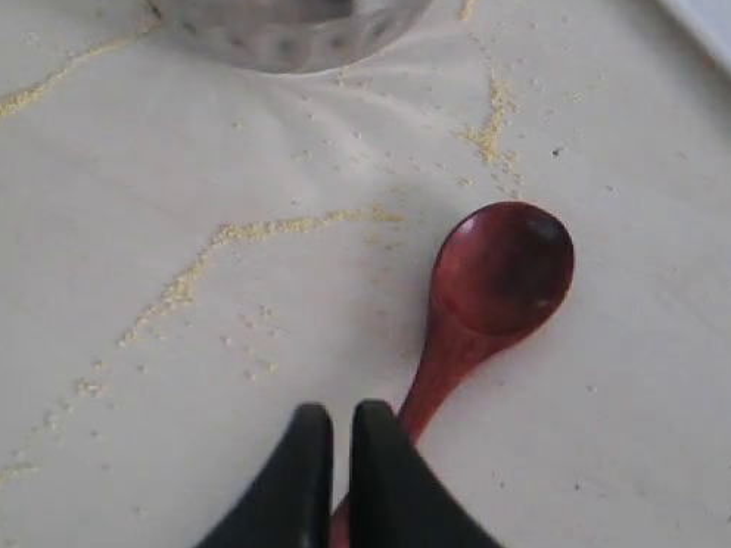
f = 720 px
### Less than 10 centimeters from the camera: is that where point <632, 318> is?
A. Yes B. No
B. No

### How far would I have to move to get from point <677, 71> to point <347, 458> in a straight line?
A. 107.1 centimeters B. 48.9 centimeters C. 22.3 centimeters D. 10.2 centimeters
C. 22.3 centimeters

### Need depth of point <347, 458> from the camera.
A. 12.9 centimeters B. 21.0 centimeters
B. 21.0 centimeters

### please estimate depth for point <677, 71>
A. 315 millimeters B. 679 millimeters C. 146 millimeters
A. 315 millimeters

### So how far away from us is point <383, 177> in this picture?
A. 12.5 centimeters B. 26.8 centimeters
B. 26.8 centimeters

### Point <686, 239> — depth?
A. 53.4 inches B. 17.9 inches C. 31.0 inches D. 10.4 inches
D. 10.4 inches

